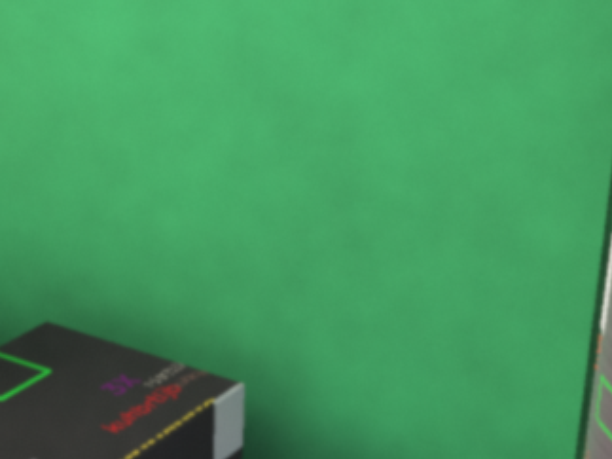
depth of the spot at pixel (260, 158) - 18.0 in
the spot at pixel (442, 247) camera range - 17.5 in
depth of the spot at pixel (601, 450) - 15.3 in
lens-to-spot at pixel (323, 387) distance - 18.7 in
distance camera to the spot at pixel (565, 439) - 17.6 in
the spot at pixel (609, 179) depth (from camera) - 16.5 in
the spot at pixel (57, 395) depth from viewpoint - 17.3 in
